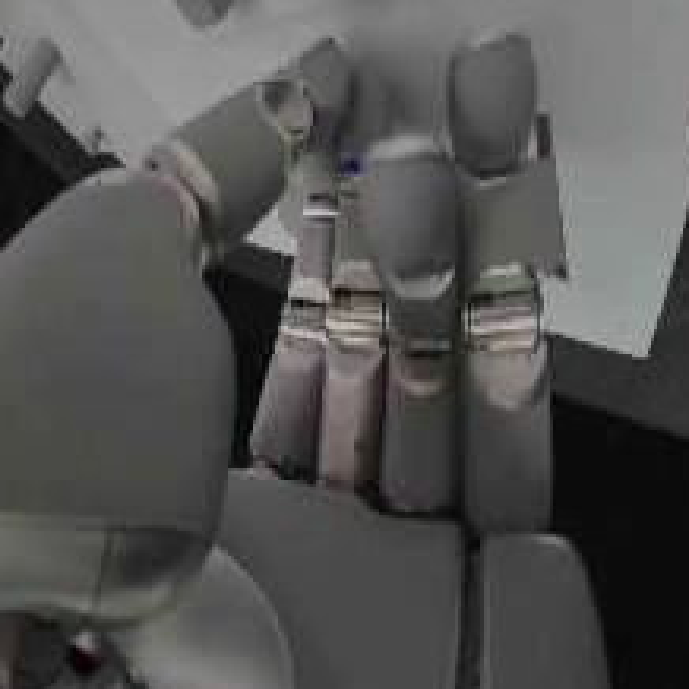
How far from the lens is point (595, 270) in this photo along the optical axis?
157 millimetres

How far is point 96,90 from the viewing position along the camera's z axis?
0.214 m

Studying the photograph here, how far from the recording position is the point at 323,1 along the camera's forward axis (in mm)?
98

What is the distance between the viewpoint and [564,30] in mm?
86

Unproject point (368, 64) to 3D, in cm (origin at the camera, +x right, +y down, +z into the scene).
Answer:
(1.0, -6.7, 12.1)

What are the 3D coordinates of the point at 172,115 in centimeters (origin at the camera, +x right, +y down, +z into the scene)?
(-9.3, -10.1, 21.2)

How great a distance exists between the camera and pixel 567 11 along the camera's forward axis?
8.1cm

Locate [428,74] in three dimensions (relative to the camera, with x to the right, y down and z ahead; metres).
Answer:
(0.026, -0.060, 0.115)

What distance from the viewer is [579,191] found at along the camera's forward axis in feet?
0.419

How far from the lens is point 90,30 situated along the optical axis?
0.532 ft

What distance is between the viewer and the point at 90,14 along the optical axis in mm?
153

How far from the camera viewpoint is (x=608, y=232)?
0.447ft

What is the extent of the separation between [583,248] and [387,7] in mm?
100
